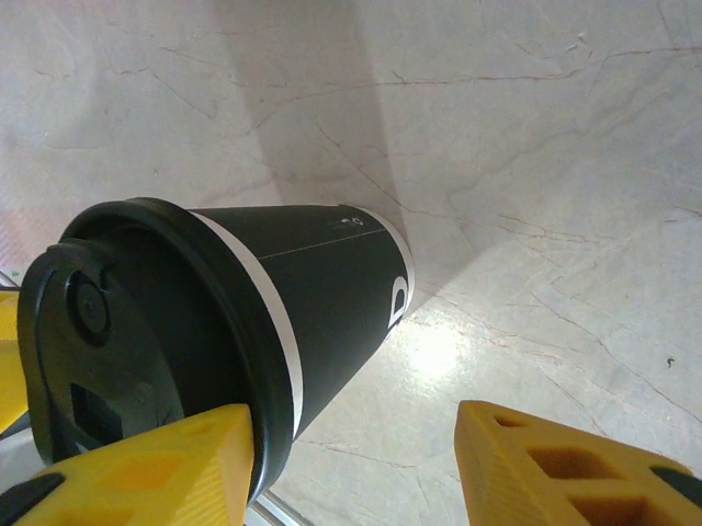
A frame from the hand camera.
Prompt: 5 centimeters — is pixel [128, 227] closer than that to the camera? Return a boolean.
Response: False

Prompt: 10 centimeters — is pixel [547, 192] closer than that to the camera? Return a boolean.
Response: False

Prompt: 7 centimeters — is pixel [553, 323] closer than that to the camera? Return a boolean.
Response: False

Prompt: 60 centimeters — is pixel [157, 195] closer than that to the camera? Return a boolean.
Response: True

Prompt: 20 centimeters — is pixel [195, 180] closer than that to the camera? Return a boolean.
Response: False

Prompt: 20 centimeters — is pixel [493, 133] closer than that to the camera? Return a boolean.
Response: True

